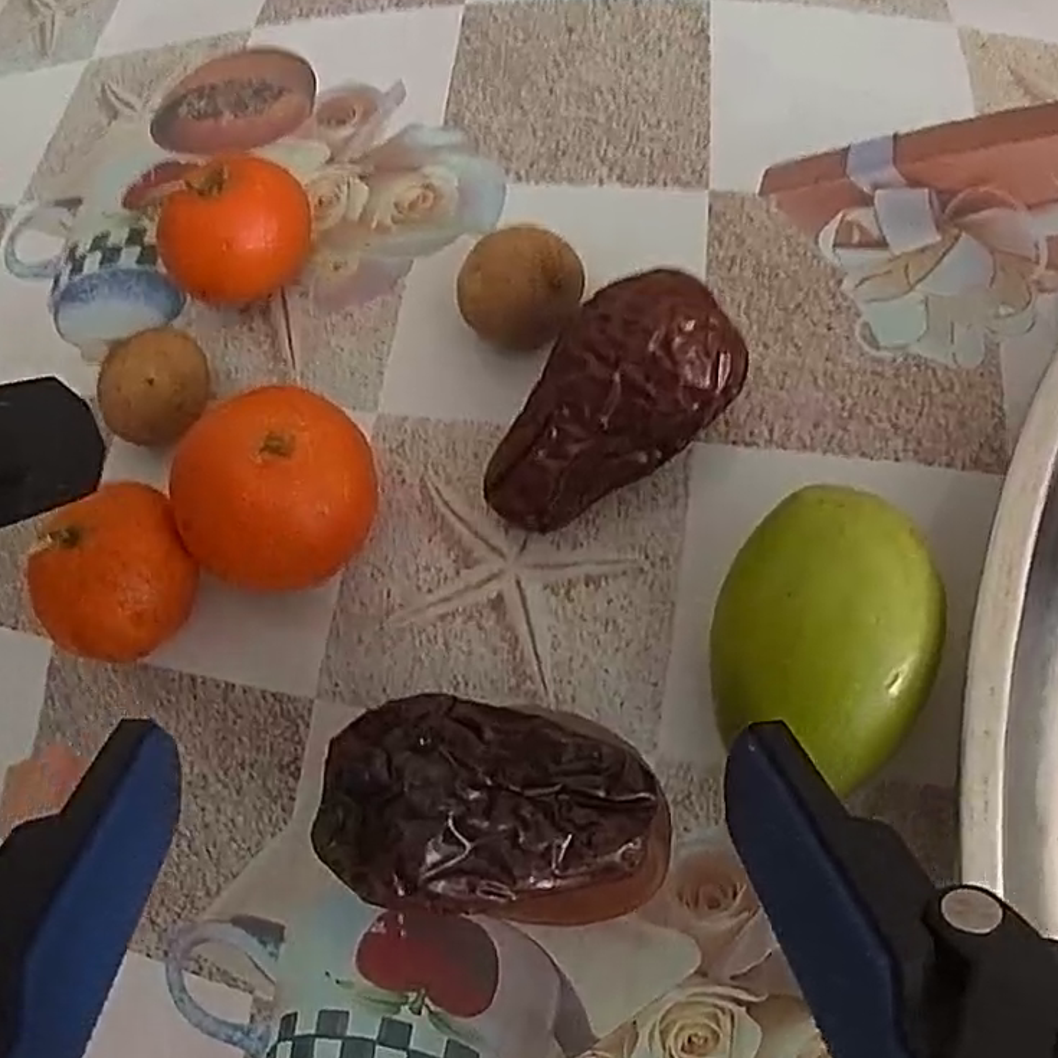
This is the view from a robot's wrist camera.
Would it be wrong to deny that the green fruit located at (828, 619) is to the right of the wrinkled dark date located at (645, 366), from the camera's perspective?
yes
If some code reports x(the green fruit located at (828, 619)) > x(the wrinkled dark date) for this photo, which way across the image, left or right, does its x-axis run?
right
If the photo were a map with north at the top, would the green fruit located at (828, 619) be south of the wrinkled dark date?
yes
